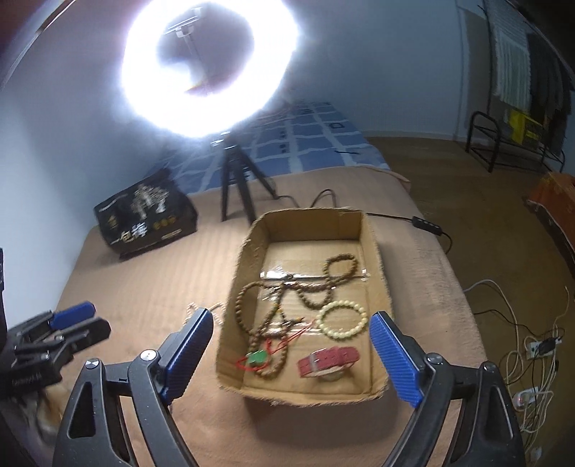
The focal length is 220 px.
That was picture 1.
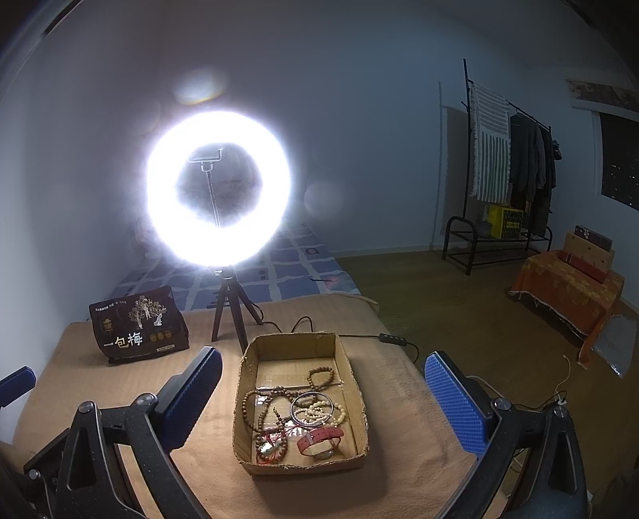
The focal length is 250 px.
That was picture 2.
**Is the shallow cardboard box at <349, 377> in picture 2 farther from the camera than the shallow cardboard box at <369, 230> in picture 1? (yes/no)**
Yes

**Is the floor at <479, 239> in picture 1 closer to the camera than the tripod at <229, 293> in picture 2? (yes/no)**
No

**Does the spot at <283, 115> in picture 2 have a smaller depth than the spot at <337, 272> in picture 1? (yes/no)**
No

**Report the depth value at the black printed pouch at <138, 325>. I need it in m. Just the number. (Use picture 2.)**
0.430

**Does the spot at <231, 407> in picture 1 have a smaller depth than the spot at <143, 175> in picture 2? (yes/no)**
Yes

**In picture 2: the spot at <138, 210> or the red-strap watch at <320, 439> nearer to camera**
red-strap watch at <320, 439>

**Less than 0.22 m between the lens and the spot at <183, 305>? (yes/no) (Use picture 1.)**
No

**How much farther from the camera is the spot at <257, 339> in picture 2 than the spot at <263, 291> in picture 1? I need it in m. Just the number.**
0.131

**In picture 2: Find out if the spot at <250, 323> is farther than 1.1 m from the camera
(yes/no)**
No

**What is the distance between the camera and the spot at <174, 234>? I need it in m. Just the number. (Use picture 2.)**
0.391

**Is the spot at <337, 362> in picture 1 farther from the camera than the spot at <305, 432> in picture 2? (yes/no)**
No

